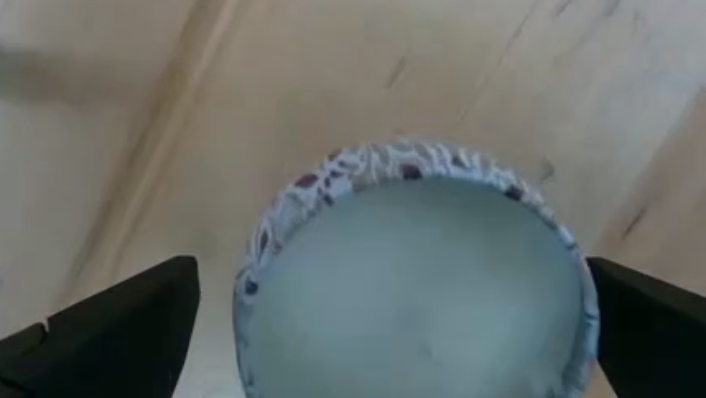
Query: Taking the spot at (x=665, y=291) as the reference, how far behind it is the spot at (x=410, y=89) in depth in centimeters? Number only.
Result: 2.5
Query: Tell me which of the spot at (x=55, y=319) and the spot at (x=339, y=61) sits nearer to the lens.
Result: spot at (x=55, y=319)
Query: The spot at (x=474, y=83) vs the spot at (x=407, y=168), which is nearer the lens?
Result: spot at (x=407, y=168)
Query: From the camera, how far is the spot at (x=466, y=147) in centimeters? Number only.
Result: 11.7
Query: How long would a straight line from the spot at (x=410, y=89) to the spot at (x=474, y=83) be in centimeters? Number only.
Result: 1.4
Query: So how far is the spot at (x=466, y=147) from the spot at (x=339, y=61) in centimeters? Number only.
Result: 3.3
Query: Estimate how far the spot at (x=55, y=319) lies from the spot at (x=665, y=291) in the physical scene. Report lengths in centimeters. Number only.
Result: 9.5
